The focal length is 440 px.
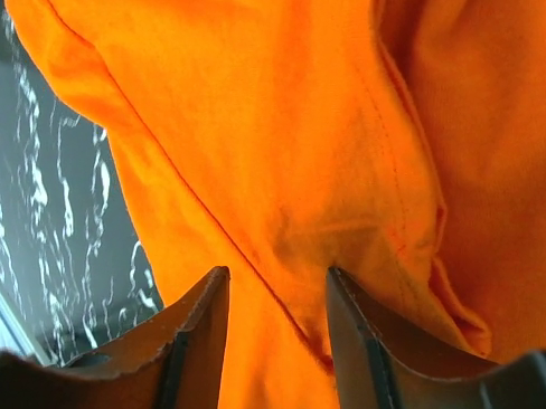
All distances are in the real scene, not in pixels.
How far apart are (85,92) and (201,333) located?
14.4 cm

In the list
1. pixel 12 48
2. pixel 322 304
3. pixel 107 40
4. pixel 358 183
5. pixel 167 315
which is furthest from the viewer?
pixel 12 48

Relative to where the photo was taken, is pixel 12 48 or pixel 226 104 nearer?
pixel 226 104

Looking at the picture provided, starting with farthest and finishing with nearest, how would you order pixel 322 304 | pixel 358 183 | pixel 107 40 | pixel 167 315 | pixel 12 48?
1. pixel 12 48
2. pixel 107 40
3. pixel 322 304
4. pixel 358 183
5. pixel 167 315

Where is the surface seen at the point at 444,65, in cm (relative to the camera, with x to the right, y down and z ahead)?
(4.3, -3.5, 10.9)

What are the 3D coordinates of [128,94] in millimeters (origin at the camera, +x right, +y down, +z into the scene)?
(-60, -46, 185)

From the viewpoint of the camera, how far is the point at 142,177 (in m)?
0.20

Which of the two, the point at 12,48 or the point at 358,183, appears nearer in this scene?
the point at 358,183

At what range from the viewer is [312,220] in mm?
134

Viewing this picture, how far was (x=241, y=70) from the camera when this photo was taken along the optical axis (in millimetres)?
145

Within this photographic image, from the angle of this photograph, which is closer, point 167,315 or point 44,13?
point 167,315

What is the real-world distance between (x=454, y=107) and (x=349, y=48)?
0.103ft

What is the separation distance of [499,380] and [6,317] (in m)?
0.79

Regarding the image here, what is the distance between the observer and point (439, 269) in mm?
115

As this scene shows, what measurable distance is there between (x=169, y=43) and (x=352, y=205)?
92mm

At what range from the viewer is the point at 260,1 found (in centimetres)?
13.3

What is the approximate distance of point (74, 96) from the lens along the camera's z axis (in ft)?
0.66

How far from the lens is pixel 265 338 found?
16.6cm

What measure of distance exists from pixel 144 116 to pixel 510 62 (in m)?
0.14

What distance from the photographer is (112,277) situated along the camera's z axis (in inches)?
12.06

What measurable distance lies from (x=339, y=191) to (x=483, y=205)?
1.50 inches

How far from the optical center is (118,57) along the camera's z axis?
0.591 feet

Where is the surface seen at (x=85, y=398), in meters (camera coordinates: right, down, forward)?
(-0.020, 0.020, 0.045)
